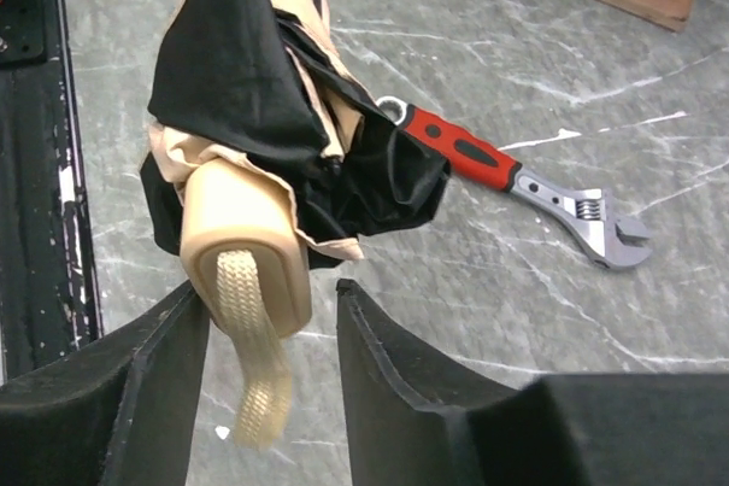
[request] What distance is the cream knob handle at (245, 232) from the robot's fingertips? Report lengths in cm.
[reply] Looks like 4.3 cm.
